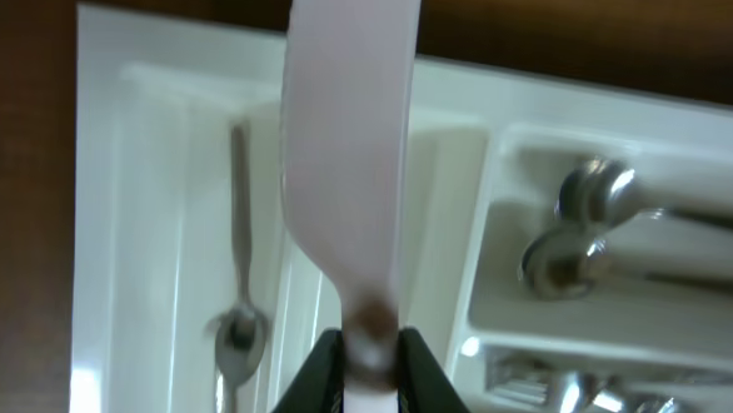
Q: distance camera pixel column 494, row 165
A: 0.179 metres
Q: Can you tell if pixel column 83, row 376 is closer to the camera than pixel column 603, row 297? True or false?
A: true
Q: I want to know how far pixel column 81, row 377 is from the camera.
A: 0.190 metres
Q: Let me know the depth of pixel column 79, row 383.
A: 0.191 metres
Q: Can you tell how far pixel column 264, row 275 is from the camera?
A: 0.231 metres
